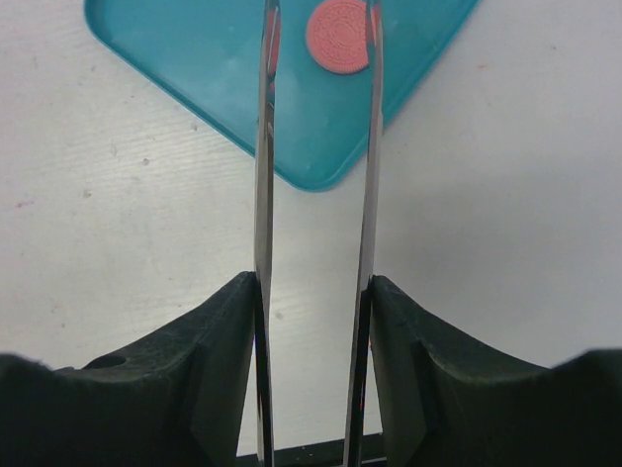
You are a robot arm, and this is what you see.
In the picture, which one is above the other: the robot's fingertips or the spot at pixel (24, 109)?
the spot at pixel (24, 109)
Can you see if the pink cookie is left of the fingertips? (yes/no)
no
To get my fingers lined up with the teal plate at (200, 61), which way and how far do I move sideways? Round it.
left: 3 in
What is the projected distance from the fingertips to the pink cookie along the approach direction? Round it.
7 in
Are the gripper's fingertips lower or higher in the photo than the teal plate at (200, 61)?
lower
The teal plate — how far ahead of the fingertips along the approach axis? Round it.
6 in
